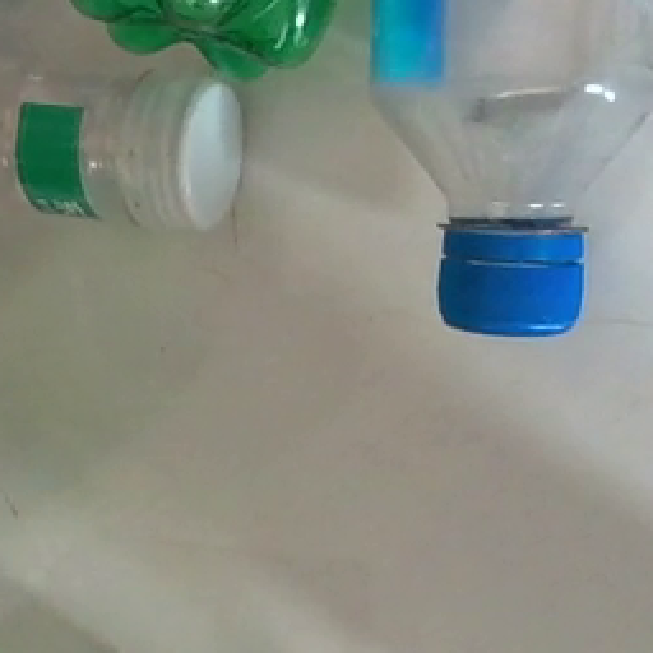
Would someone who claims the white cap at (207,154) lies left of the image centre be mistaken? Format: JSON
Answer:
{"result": "no"}
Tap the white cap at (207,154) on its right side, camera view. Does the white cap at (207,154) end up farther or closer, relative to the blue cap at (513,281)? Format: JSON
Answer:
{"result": "farther"}
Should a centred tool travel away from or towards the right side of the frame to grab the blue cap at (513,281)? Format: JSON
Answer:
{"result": "towards"}
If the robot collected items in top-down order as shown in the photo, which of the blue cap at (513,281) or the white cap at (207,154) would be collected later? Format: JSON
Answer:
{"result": "the blue cap"}
